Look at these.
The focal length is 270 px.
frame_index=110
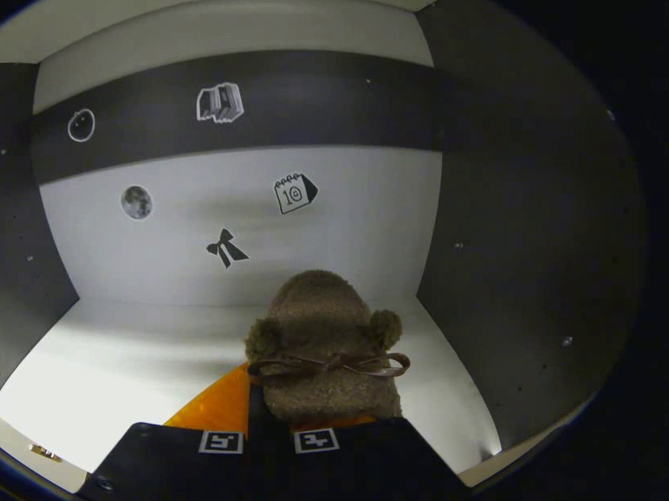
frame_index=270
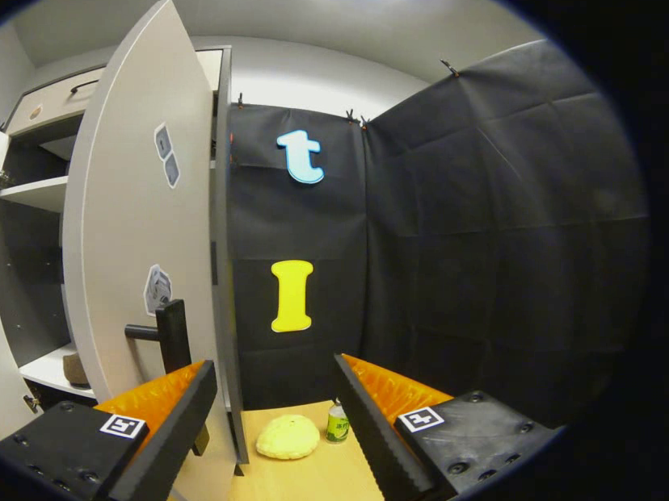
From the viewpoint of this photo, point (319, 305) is 103.4 centimetres away.
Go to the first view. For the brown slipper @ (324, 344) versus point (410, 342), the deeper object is point (410, 342).
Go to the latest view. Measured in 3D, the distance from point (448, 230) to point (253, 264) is 70.4 centimetres.
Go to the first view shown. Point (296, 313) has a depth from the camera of 14.0 centimetres.
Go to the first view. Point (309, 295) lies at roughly 15.5 centimetres from the camera.
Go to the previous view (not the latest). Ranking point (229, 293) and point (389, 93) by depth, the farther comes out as point (229, 293).
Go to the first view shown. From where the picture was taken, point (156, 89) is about 16.1 centimetres away.
